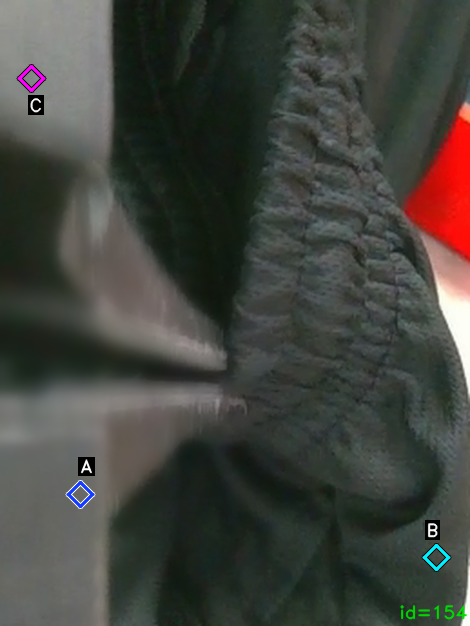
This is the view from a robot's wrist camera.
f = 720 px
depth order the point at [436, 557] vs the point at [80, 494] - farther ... point at [436, 557]
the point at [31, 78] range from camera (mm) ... 35
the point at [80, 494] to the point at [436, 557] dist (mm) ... 147
